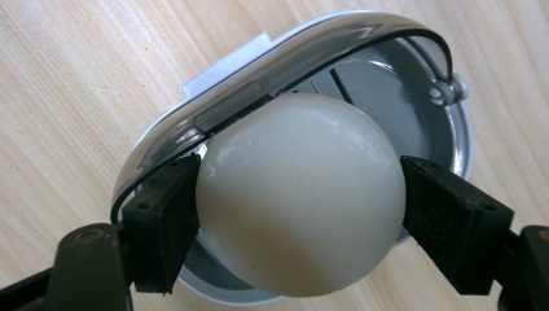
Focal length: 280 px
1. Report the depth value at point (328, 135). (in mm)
The depth is 74 millimeters.
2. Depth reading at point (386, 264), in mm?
164 millimeters from the camera.
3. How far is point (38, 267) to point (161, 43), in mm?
157 millimeters
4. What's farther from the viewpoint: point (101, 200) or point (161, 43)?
Point (101, 200), by depth.
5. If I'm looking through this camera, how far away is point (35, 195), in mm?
159 millimeters, roughly.
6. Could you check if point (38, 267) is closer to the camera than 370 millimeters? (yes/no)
Yes.
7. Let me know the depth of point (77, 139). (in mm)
That's 150 millimeters.
